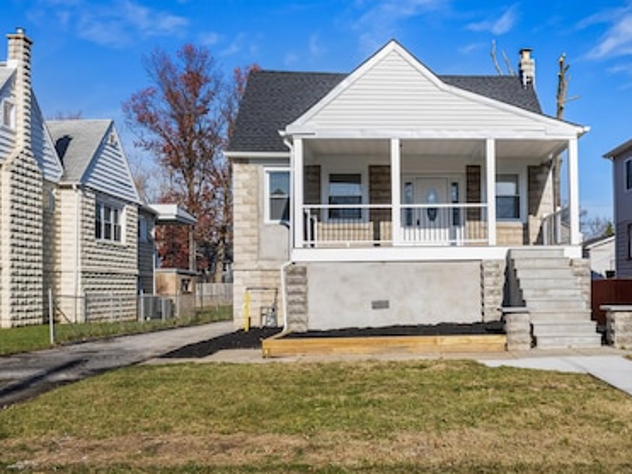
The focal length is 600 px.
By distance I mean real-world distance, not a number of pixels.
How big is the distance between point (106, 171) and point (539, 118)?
1843cm

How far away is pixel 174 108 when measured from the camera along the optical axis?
39.2 m

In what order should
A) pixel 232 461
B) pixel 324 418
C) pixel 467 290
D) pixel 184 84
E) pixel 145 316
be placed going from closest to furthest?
pixel 232 461
pixel 324 418
pixel 467 290
pixel 145 316
pixel 184 84

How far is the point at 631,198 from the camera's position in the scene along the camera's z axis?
23.3 metres

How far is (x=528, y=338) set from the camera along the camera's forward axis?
10.0 meters

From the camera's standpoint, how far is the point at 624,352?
31.1 feet

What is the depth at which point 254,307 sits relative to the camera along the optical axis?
16.2 meters

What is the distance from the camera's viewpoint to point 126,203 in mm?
27607

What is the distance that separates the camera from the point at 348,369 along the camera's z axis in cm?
865

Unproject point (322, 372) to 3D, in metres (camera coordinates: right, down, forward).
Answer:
(0.11, 1.93, 8.47)

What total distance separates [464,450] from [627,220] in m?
22.5

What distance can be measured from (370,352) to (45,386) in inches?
193

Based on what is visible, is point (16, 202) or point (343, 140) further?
point (16, 202)

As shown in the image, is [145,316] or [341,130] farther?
[145,316]

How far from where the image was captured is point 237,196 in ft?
54.2

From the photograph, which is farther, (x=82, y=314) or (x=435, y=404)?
(x=82, y=314)

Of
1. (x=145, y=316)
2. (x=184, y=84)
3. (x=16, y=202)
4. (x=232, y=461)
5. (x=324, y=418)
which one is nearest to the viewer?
(x=232, y=461)

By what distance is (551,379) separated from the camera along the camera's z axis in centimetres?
721

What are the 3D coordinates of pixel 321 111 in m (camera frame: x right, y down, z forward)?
(0.17, -2.89, 14.17)

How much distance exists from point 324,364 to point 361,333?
2.46 meters

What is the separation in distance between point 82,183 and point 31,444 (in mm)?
19669

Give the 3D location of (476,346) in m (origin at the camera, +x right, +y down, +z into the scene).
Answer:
(2.80, 1.92, 10.08)

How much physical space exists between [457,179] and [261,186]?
5287mm
